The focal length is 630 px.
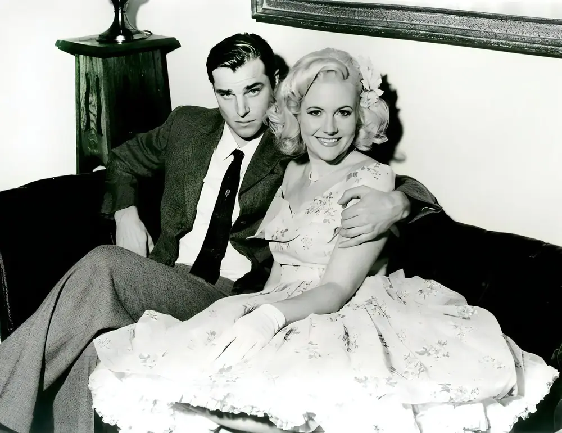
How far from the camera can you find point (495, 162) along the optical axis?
1.75 meters

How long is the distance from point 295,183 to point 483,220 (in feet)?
1.83

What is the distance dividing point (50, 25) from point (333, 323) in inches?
73.2

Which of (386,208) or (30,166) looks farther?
(30,166)

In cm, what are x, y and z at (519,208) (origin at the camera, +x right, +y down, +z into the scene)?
(65, -2, 173)

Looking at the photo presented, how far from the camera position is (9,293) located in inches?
71.4

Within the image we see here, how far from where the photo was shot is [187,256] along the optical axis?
2.00m

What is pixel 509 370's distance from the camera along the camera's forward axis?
50.1 inches

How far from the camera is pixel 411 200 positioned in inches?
64.0

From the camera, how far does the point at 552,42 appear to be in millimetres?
1532

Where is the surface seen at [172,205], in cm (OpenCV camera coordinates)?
(-35, -4, 204)

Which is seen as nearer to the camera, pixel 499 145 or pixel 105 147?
pixel 499 145

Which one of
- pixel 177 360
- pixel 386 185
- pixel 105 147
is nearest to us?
pixel 177 360

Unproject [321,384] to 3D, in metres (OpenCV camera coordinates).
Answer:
(0.08, 0.33, 1.24)

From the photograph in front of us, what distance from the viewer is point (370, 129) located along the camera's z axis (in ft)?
5.39

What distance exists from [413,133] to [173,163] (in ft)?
2.50

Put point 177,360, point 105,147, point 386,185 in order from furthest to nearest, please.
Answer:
point 105,147 → point 386,185 → point 177,360

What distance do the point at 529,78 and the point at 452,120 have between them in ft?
0.84

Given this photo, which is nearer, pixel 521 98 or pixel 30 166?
pixel 521 98

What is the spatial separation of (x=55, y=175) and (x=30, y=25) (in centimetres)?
63

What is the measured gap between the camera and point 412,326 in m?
1.41

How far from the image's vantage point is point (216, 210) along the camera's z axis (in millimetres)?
1932

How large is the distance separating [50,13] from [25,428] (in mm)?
1719
